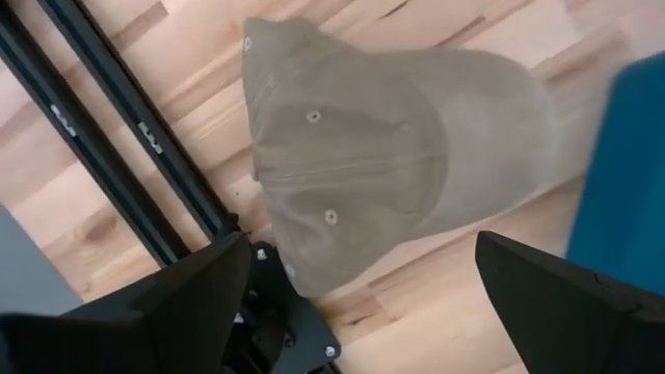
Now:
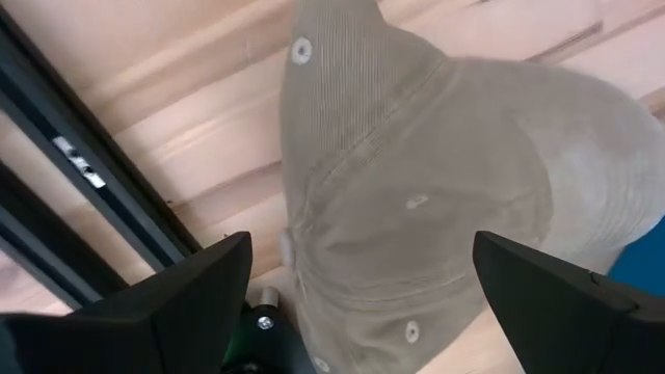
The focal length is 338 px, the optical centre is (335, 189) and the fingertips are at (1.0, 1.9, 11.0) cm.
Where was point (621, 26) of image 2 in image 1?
[498, 16]
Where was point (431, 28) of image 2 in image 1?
[357, 36]
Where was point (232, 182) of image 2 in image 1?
[238, 153]
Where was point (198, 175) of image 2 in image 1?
[219, 149]
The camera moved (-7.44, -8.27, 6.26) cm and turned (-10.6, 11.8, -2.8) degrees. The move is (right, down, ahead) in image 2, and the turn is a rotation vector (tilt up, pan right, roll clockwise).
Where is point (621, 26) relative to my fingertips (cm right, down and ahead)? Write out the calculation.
Match in image 1: (498, 16)
Lens distortion: small
Corrected for the turn = (498, 16) rotated by (10.6, -11.8, 2.8) degrees = (442, -46)
Shift in x = 442 - 621 = -179 px
Pixels from centre = 442 - 335 = 107 px
Depth = (focal length * move right - pixels from centre * move ahead) / shift = (338 * (-7.44) - 107 * 6.26) / (-179) = (-2514.72 - 669.82) / (-179) = -3184.54 / (-179) = 17.8 cm
Right of the camera ~ 15.3 cm
Down from the camera ~ -8.7 cm
Offset = (right, down, depth) - fingertips = (15.3, -8.7, 17.8) - (1.0, 1.9, 11.0) = (14.3, -10.6, 6.8) cm
If I closed now, would that point be between the fingertips? no
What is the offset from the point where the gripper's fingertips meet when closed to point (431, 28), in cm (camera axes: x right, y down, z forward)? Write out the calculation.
Match in image 1: (357, 36)
Lens distortion: small
Corrected for the turn = (357, 36) rotated by (10.6, -11.8, 2.8) degrees = (295, -49)
Shift in x = 295 - 431 = -136 px
Pixels from centre = 295 - 335 = -40 px
Depth = (focal length * move right - pixels from centre * move ahead) / shift = (338 * (-7.44) - (-40) * 6.26) / (-136) = (-2514.72 - (-250.4)) / (-136) = -2264.32 / (-136) = 16.6 cm
Right of the camera = (x - centre x) * depth / focal length = (431 - 335) * 16.6 / 338 = 4.7 cm
Down from the camera = (y - centre y) * depth / focal length = (28 - 189) * 16.6 / 338 = -7.9 cm
Offset = (right, down, depth) - fingertips = (4.7, -7.9, 16.6) - (1.0, 1.9, 11.0) = (3.7, -9.8, 5.6) cm
If I closed now, would that point be between the fingertips? no
